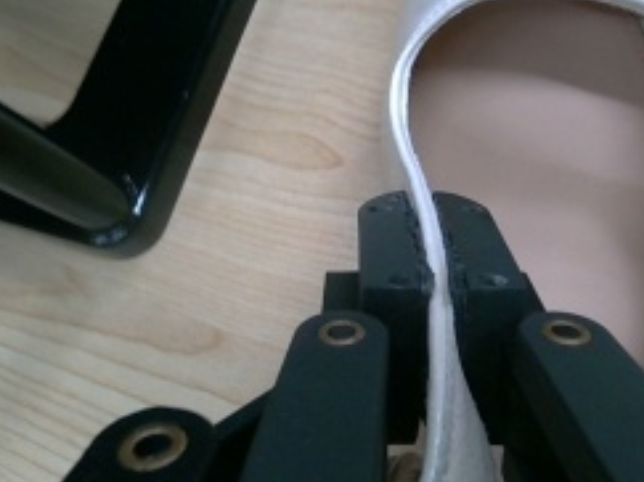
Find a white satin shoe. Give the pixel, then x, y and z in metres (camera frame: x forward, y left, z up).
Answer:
(573, 146), at (0.140, -0.064, 0.024)

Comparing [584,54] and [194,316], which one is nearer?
[584,54]

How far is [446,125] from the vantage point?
0.15 meters

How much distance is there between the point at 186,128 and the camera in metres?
0.17

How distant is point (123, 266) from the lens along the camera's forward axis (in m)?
0.17

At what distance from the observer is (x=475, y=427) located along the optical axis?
0.08 m

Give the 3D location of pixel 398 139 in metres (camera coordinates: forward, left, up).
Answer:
(0.113, -0.015, 0.020)

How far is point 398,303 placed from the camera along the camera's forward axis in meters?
0.08

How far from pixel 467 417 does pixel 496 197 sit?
0.250 feet

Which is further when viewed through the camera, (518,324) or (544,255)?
(544,255)

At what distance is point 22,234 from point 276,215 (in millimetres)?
82

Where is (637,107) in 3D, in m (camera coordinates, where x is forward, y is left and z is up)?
(0.134, -0.078, 0.033)

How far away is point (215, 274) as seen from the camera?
16.4 centimetres

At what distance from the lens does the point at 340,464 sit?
53mm

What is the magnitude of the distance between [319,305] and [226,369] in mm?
30

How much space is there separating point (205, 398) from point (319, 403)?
10.2 centimetres

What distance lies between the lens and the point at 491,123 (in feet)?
0.49
